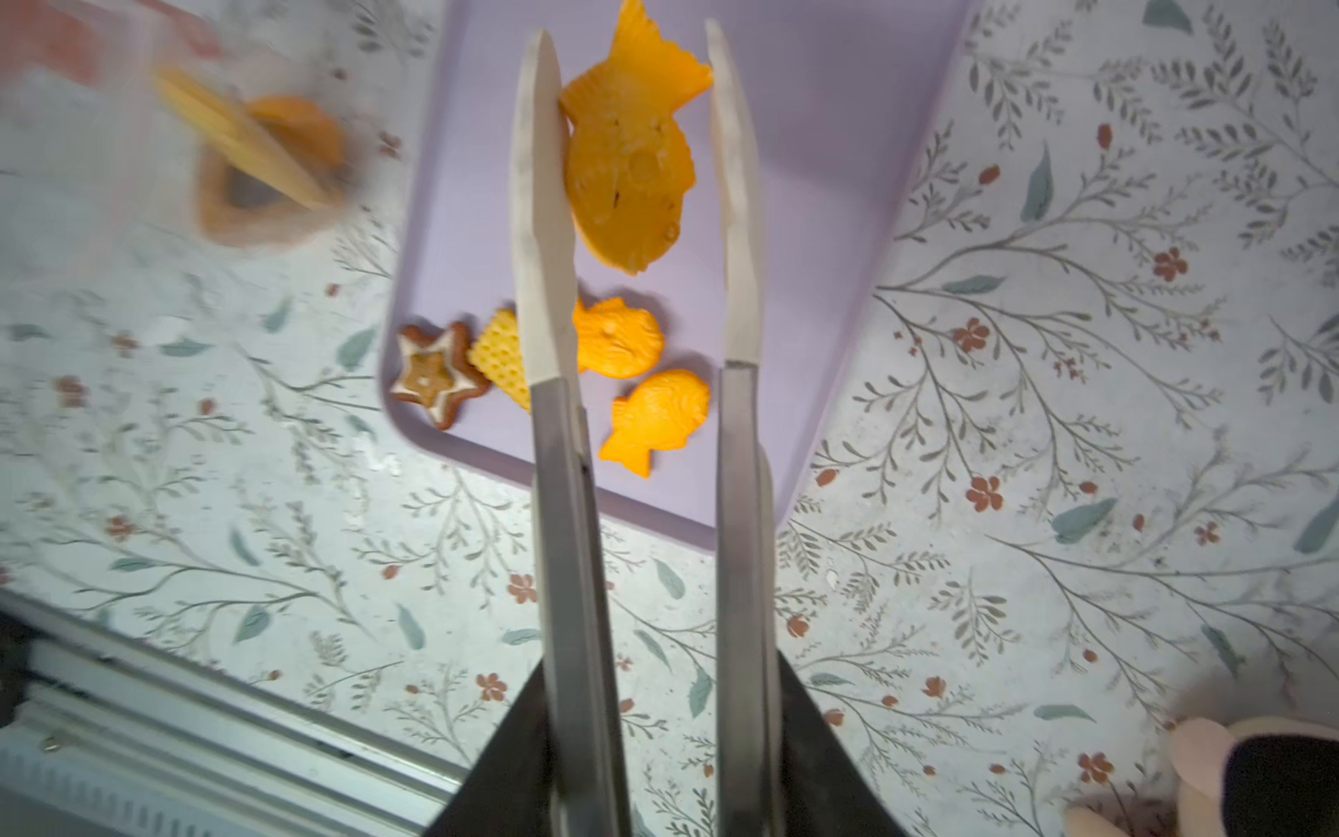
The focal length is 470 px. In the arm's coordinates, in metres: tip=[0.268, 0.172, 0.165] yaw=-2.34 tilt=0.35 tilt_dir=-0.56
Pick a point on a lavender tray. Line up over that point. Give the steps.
Lavender tray: pixel (844, 65)
Spot straight below the gripper: (689, 474)
Gap right in the picture: about 0.069 m
Gap up in the picture: about 0.183 m
Picture right, in the arm's axes = (cos(yaw), sin(yaw)) = (cos(-2.34), sin(-2.34)) = (-0.696, -0.718)
Picture up, in the arm's axes = (-sin(yaw), cos(yaw)) = (0.718, -0.696)
Move = gap right * picture right + gap up * picture up = 0.069 * (-0.696, -0.718) + 0.183 * (0.718, -0.696) = (0.083, -0.177) m
Goal = tip + move = (0.268, 0.172) + (0.083, -0.177) = (0.351, -0.005) m
Distance to move = sqrt(0.083^2 + (-0.177)^2) = 0.195 m
Lined up to begin with (within 0.02 m)? 0.195 >= 0.02, so no
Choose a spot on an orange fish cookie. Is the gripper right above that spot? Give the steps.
Orange fish cookie: pixel (662, 413)
Spot straight below the gripper: (689, 474)
Gap right in the picture: about -0.013 m
Gap up in the picture: about 0.032 m
Picture right, in the arm's axes = (cos(yaw), sin(yaw)) = (cos(-2.34), sin(-2.34)) = (-0.696, -0.718)
Picture up, in the arm's axes = (-sin(yaw), cos(yaw)) = (0.718, -0.696)
Move = gap right * picture right + gap up * picture up = -0.013 * (-0.696, -0.718) + 0.032 * (0.718, -0.696) = (0.032, -0.013) m
Goal = tip + move = (0.268, 0.172) + (0.032, -0.013) = (0.300, 0.159) m
Distance to move = sqrt(0.032^2 + (-0.013)^2) = 0.035 m
Lined up (within 0.02 m)? 0.035 >= 0.02, so no
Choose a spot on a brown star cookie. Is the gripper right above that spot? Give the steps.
Brown star cookie: pixel (439, 379)
Spot straight below the gripper: (689, 474)
Gap right in the picture: about -0.123 m
Gap up in the picture: about 0.047 m
Picture right, in the arm's axes = (cos(yaw), sin(yaw)) = (cos(-2.34), sin(-2.34)) = (-0.696, -0.718)
Picture up, in the arm's axes = (-sin(yaw), cos(yaw)) = (0.718, -0.696)
Move = gap right * picture right + gap up * picture up = -0.123 * (-0.696, -0.718) + 0.047 * (0.718, -0.696) = (0.119, 0.056) m
Goal = tip + move = (0.268, 0.172) + (0.119, 0.056) = (0.387, 0.228) m
Distance to move = sqrt(0.119^2 + 0.056^2) = 0.132 m
Lined up (within 0.02 m)? 0.132 >= 0.02, so no
